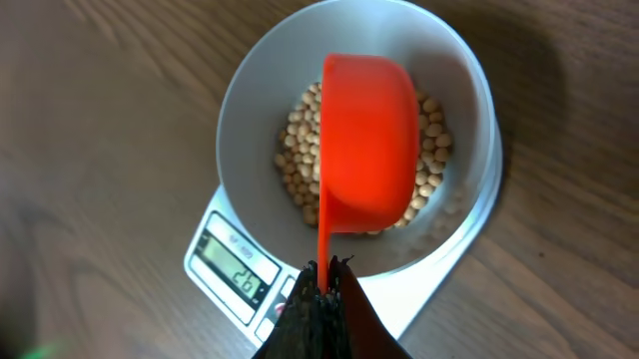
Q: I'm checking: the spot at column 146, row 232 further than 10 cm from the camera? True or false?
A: True
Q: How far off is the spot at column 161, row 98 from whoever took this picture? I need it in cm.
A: ~29.0 cm
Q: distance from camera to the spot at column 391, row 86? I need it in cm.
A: ~9.7 cm
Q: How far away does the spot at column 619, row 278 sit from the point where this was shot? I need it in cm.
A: ~16.4 cm
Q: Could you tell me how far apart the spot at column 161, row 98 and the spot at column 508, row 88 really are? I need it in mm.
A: ~272 mm
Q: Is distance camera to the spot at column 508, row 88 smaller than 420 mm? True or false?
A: True
